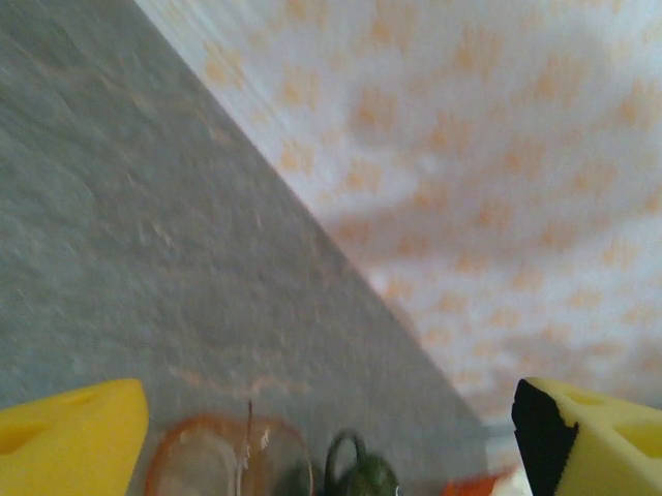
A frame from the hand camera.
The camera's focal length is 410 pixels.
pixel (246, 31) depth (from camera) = 45.3 centimeters
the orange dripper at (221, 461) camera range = 33.9 centimeters
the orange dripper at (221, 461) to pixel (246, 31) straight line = 43.8 centimeters
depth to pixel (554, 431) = 7.9 centimeters
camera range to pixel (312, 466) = 42.0 centimeters
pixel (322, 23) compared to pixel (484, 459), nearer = pixel (322, 23)
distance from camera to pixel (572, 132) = 46.6 centimeters
